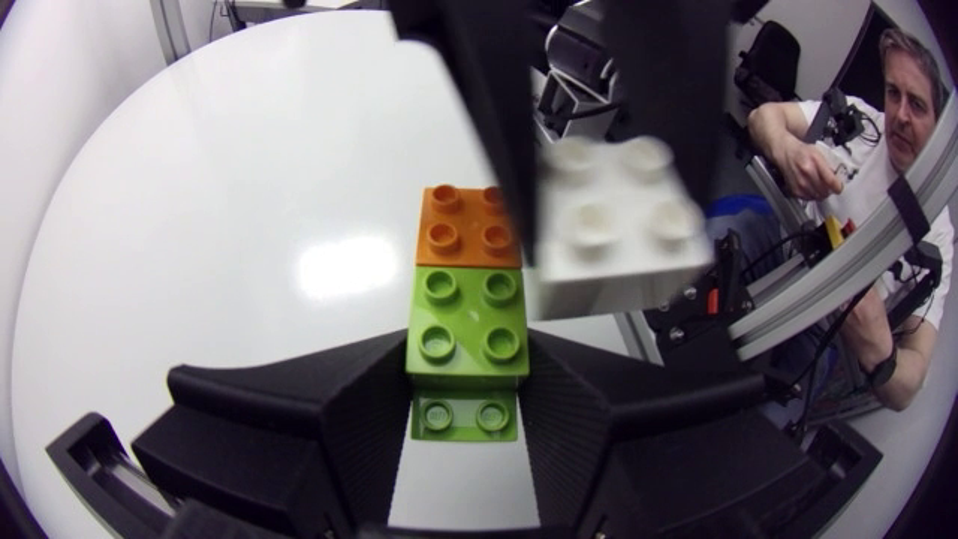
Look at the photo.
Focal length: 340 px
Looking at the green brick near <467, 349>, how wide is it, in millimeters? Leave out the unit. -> 34
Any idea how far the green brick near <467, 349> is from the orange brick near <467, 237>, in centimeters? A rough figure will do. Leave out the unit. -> 4
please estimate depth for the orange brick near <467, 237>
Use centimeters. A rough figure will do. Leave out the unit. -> 11
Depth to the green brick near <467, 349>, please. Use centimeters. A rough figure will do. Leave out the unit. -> 9
